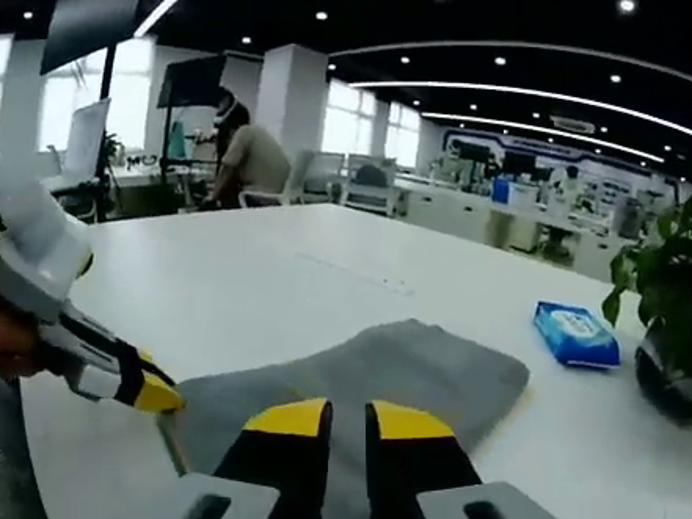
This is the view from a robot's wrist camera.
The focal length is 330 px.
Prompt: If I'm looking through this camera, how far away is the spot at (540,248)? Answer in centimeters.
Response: 412.8 centimeters

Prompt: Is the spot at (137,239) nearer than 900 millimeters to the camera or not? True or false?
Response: True

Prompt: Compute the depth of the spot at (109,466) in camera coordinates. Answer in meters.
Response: 0.163 meters

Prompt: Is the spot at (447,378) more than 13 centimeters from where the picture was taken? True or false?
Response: True

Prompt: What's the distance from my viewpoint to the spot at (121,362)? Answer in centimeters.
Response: 19.7 centimeters

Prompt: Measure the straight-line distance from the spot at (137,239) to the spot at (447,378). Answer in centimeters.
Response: 70.2 centimeters

